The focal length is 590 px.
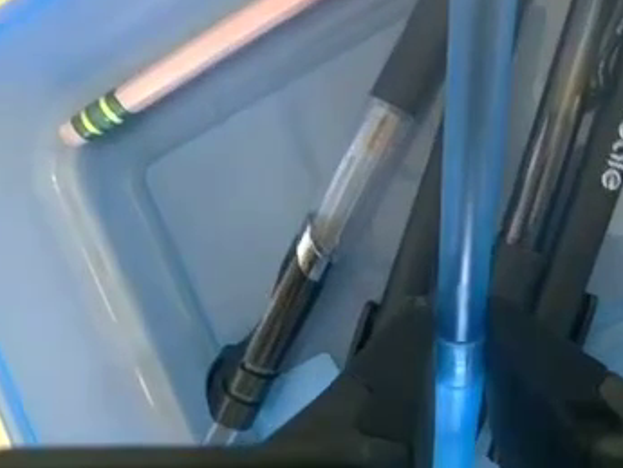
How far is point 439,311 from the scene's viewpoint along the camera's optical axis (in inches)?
3.75

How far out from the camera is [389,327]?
89mm

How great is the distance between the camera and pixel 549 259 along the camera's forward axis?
0.398ft

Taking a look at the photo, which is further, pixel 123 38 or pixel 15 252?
pixel 15 252

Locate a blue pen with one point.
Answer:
(470, 125)

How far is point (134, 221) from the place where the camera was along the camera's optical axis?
0.164 meters

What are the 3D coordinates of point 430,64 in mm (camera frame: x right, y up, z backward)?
(27, 39, -131)

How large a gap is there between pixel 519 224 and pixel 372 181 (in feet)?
0.119

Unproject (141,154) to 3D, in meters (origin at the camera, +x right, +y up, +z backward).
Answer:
(-0.044, 0.021, -0.163)

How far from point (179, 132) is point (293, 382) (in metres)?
0.071

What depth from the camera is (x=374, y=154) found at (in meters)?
0.138

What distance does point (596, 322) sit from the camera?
0.412ft

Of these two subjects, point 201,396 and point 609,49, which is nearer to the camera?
point 609,49

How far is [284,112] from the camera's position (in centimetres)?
15.0

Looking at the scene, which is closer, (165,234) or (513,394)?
(513,394)

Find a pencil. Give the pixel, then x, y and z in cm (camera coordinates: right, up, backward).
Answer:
[257, 22], at (-1.3, 5.1, -14.5)

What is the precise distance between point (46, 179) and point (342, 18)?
0.285ft

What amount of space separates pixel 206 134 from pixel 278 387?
6.7cm

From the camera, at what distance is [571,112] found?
118 millimetres
